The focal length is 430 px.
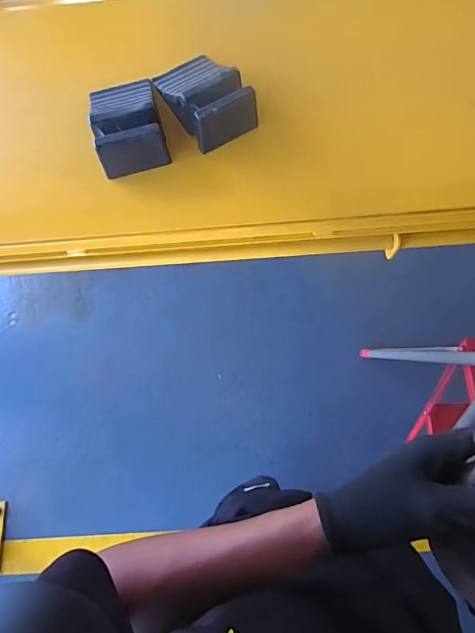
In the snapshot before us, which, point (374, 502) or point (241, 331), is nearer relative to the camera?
point (374, 502)

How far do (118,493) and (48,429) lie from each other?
336mm

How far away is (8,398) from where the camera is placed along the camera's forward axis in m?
1.56

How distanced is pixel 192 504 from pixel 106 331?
2.274 ft

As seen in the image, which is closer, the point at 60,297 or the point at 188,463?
the point at 188,463

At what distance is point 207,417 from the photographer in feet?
5.01

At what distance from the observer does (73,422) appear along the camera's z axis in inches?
60.44

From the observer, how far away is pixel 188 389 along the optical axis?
1.56 metres

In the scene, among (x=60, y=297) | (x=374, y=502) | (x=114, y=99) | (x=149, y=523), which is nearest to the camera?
(x=374, y=502)

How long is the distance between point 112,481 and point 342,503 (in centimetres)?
131.8

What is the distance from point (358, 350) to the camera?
1519mm

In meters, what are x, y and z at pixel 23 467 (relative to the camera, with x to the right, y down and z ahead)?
(-0.739, 0.521, 1.483)

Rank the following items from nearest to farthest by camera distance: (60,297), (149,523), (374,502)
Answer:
(374,502) → (149,523) → (60,297)

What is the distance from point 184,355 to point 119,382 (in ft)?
0.83

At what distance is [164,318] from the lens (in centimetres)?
163.7

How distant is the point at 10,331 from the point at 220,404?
0.85m

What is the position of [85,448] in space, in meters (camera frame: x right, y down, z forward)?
(-0.537, 0.466, 1.516)

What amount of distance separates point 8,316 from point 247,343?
0.93m

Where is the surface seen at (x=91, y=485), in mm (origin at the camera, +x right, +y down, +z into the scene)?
(-505, 583, 1482)

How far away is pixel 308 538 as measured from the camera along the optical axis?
1.156ft

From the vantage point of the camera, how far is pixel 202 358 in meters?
1.59

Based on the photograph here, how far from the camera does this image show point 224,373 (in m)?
1.57

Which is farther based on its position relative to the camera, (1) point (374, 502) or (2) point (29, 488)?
(2) point (29, 488)
